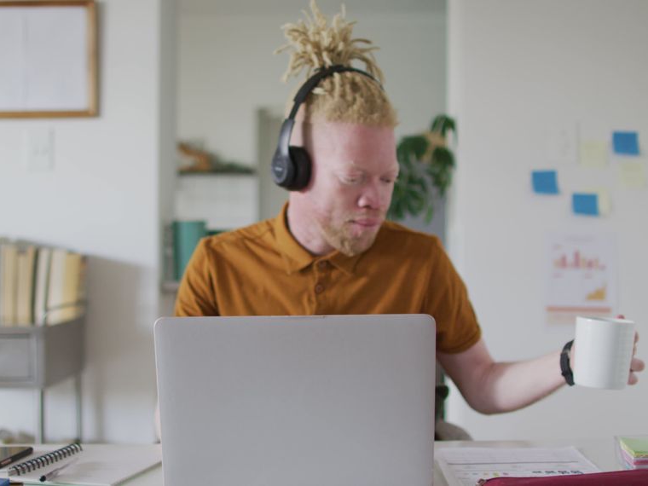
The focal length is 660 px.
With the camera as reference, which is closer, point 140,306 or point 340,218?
point 340,218

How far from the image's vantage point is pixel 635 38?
2.39m

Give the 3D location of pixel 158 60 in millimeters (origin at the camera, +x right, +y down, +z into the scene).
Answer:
(-601, -663, 2395)

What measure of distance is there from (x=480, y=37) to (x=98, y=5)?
1.39 metres

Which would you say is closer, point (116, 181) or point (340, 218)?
point (340, 218)

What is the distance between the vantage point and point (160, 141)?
2440 millimetres

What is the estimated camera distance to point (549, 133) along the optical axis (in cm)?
241

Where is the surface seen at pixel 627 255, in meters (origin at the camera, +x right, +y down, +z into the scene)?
(1.11, 0.04, 2.41)

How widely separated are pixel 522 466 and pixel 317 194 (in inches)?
24.3

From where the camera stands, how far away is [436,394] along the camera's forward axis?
1305 millimetres

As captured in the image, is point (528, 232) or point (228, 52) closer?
point (528, 232)

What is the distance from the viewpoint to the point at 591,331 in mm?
868

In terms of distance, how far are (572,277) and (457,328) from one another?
1188 mm

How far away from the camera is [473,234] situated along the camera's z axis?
2.42 meters

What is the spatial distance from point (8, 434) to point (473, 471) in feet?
6.35

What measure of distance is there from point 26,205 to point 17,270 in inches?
10.9

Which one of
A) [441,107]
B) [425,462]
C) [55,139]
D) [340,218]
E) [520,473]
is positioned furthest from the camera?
[441,107]

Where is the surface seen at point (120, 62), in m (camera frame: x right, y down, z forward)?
(-0.74, -0.65, 2.39)

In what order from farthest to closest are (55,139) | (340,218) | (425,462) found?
(55,139), (340,218), (425,462)

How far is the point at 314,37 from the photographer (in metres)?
1.32

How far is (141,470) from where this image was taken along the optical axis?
3.21 ft

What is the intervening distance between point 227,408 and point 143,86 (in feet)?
6.13

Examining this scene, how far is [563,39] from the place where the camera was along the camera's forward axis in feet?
7.88
